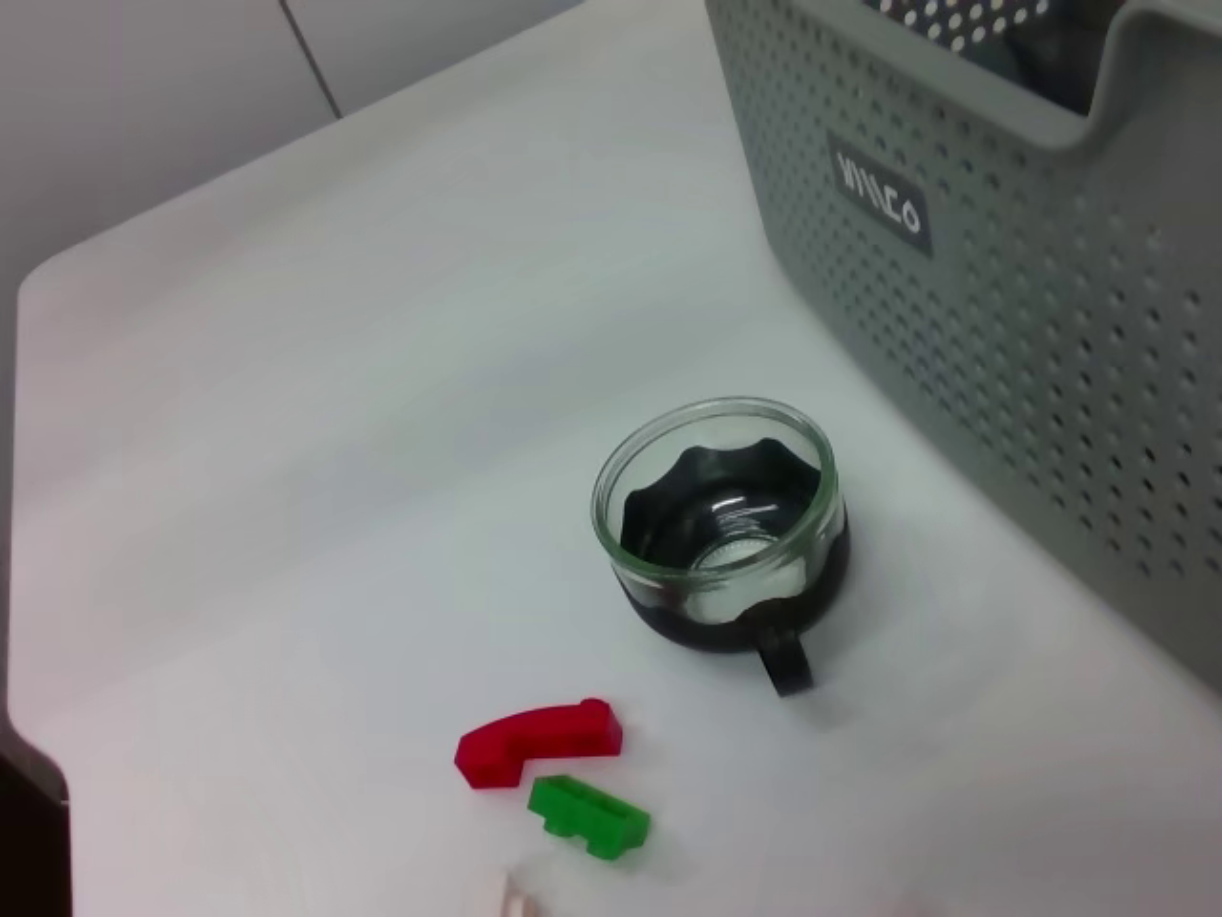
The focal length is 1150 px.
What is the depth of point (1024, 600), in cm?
34.5
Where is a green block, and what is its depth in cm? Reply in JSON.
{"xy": [613, 826], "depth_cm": 31.8}
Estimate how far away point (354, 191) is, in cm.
67.1
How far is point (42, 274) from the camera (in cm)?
72.4
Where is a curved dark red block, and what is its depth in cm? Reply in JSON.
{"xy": [579, 730], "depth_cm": 34.3}
